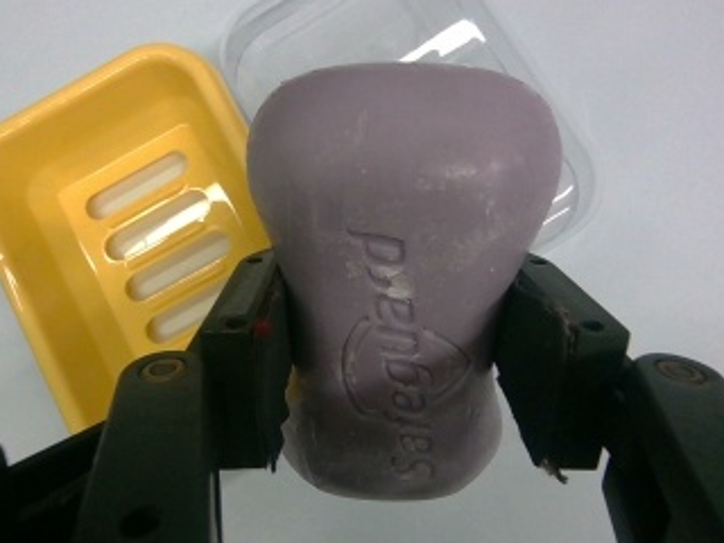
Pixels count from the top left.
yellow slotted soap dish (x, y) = (80, 204)
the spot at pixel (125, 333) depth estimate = 17.6 cm
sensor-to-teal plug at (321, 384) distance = not in this picture
